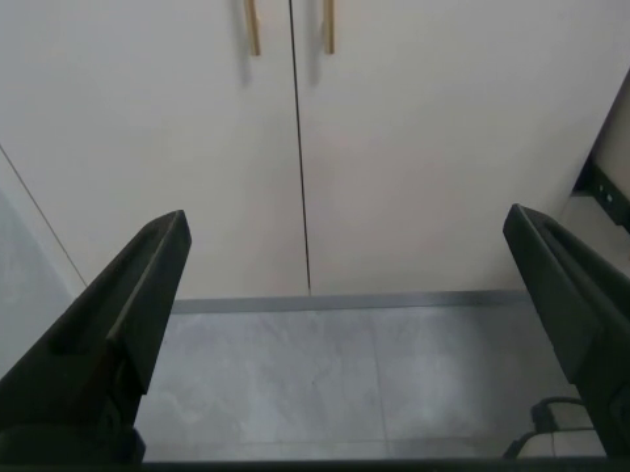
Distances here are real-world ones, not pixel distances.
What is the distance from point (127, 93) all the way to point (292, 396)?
54.7 cm

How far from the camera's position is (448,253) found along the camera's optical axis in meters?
0.715

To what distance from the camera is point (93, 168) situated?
0.586 metres

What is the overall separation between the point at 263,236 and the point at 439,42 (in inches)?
14.66

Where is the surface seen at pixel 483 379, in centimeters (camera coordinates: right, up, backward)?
(30.5, -26.2, -76.5)

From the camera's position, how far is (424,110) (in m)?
0.539

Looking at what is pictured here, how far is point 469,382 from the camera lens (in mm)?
763

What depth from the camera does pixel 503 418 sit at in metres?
0.717

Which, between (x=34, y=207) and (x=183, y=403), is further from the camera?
(x=183, y=403)

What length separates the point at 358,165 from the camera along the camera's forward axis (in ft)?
1.948

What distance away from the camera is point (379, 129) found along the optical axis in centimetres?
55.5

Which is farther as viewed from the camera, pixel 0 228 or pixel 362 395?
pixel 362 395

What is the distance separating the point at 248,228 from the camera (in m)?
0.669

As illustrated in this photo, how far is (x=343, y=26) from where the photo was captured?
0.468 m

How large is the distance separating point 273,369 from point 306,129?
455 mm

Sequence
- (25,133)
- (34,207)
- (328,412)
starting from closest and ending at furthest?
(25,133) < (34,207) < (328,412)

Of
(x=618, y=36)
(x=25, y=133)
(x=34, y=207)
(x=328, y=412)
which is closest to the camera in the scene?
(x=618, y=36)

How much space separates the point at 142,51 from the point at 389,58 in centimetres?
28.1

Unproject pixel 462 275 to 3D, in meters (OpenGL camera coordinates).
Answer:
(0.261, -0.072, -0.754)

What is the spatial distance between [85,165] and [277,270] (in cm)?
33.2

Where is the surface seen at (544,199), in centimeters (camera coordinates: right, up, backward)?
(34.5, 5.4, -63.9)

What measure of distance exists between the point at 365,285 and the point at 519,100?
38.7cm

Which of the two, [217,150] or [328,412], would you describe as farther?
[328,412]
